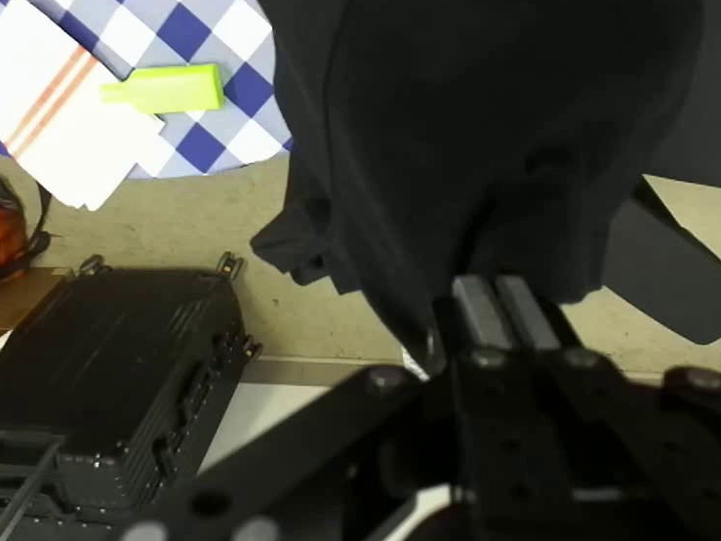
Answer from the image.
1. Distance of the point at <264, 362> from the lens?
About 1.816 meters
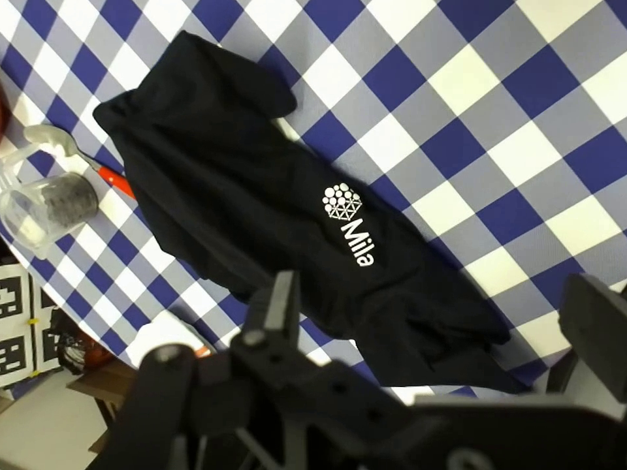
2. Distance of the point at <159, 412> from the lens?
About 0.091 meters
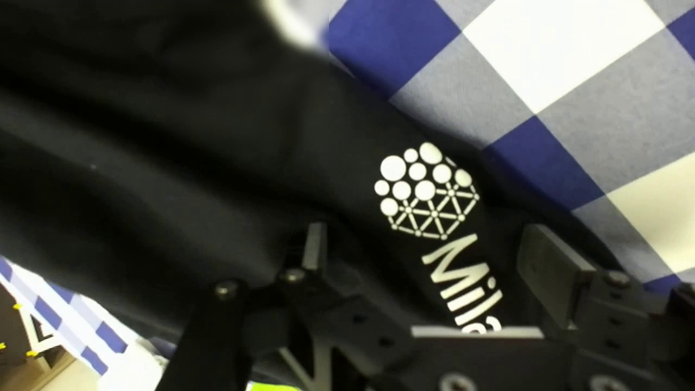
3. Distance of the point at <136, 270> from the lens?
About 0.150 meters
